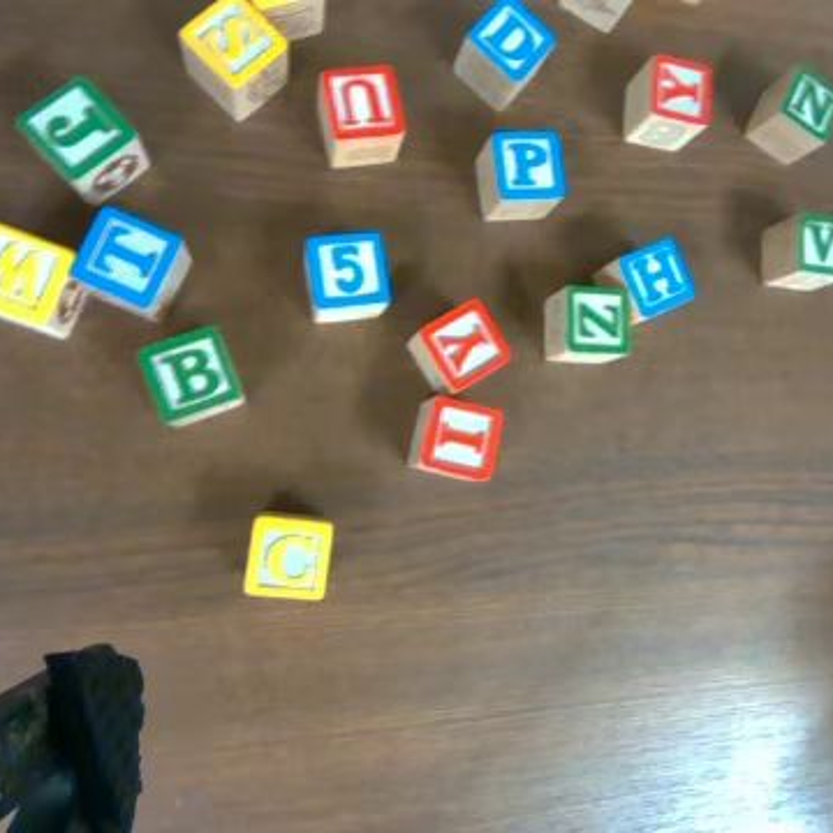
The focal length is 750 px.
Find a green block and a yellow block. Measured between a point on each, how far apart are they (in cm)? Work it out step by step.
Green block: pixel (188, 366), depth ≈ 28.4 cm
Yellow block: pixel (290, 540), depth ≈ 29.1 cm
Gap across the image ≈ 7.6 cm
Depth gap = 29.1 − 28.4 = 0.7 cm
Total distance = √(gap across the image² + depth gap²) = √(7.6² + 0.7²) = 7.6 cm
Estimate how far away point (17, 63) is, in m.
0.302
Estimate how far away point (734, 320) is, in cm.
38.7
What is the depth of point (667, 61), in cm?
35.0
